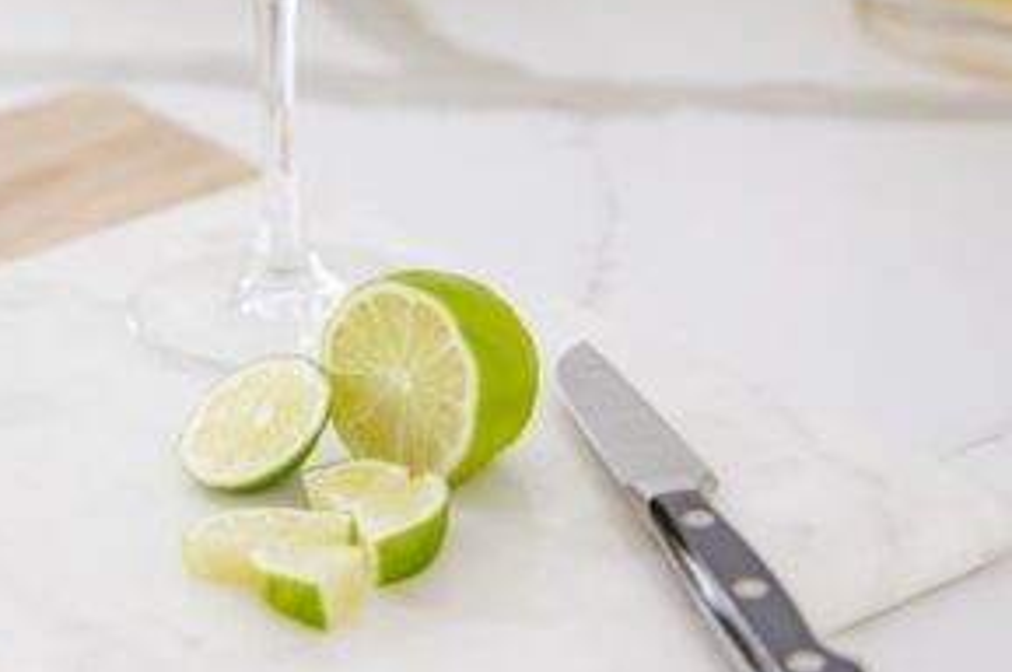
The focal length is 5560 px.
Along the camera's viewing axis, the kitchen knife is 112.6 cm out.
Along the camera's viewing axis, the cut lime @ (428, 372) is 117.0 cm out.
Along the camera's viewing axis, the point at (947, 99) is 140.7 cm out.
